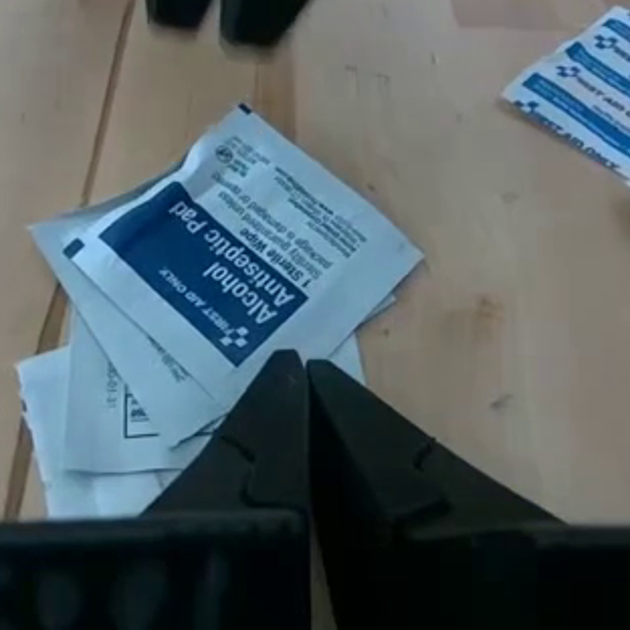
I'm curious how wide the white printed packet at (249, 259) is. (Unit: mm)
=> 49 millimetres.
